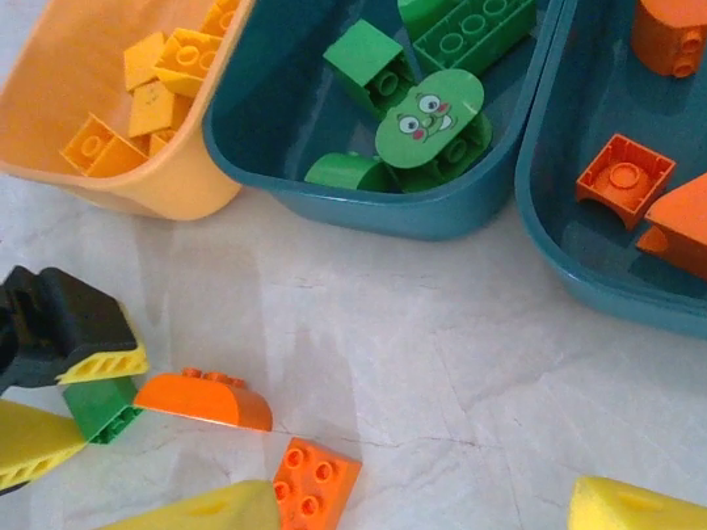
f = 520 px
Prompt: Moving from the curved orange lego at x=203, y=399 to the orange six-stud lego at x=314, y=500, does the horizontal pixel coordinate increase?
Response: yes

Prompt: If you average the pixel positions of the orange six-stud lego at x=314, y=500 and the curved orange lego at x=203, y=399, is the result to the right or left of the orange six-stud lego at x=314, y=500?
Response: left

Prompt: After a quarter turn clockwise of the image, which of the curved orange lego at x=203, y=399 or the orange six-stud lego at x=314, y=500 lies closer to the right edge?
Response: the curved orange lego

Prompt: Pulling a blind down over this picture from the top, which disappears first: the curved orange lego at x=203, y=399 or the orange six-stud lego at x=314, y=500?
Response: the curved orange lego

